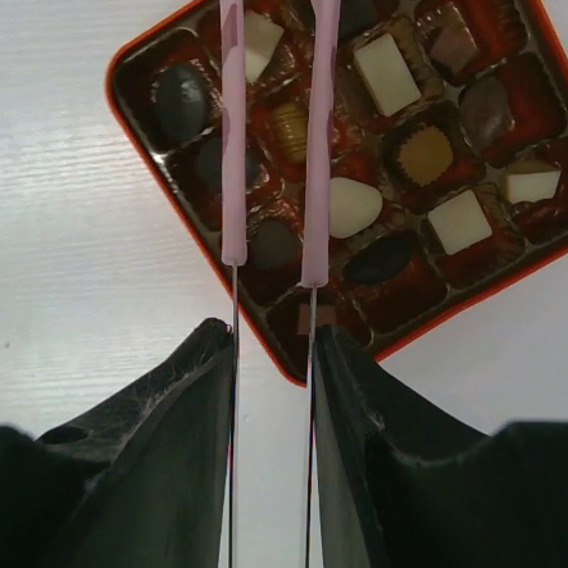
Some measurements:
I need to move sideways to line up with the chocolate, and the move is 5 cm right.
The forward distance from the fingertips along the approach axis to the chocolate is 16 cm.
